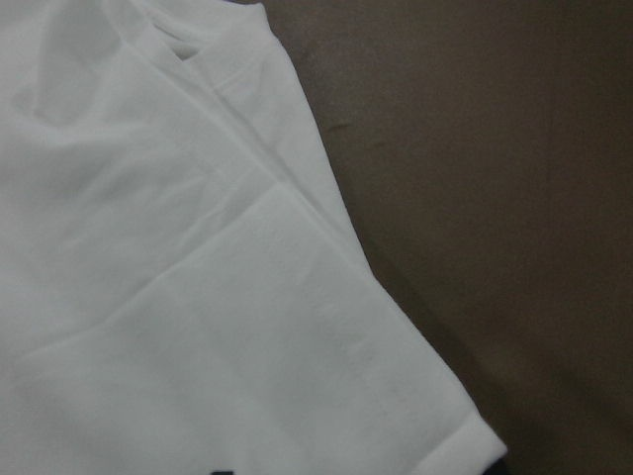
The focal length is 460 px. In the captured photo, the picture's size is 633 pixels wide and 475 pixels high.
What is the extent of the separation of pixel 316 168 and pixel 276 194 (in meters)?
0.020

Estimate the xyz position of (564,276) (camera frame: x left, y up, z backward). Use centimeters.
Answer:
(-8.7, -1.4, -16.1)

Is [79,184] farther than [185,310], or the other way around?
[79,184]

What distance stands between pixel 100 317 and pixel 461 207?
0.498ft

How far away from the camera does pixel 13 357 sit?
0.188 m

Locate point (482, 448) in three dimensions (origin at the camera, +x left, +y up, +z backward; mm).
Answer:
(-51, -66, -142)

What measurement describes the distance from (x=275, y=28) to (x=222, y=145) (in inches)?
2.68

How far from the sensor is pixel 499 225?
17.1cm

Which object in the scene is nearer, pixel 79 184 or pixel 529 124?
pixel 529 124

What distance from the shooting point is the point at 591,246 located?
0.530 feet

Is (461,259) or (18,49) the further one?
(18,49)

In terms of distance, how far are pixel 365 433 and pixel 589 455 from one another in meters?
0.071

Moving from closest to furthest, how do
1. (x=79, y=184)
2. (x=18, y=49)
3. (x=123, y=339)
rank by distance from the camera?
(x=123, y=339), (x=79, y=184), (x=18, y=49)

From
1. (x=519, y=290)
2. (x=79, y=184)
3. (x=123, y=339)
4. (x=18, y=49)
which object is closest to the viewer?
(x=519, y=290)

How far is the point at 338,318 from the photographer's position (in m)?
0.166

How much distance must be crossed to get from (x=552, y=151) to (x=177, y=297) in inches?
6.18

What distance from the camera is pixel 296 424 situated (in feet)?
0.524

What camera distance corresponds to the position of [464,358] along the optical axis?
0.161 metres

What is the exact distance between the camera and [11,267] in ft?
0.667

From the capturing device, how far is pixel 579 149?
0.172 m

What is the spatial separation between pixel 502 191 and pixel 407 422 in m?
0.091

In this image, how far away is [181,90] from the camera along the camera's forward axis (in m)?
0.212

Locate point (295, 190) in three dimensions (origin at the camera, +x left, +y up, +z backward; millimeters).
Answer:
(9, 19, -188)
